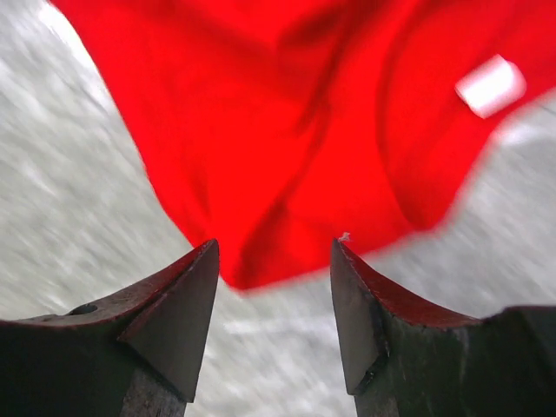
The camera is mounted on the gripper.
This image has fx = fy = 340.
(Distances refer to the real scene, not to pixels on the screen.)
direct distance the point at 338,43–the point at 164,400: 18.1 cm
the point at 268,388 depth from viewpoint: 26.0 cm
lens-to-point at 164,400 distance: 8.6 cm
range to the point at 140,135: 19.8 cm
further back: the point at 71,257 or the point at 172,286: The point at 71,257
viewer distance to the point at 298,168: 20.6 cm
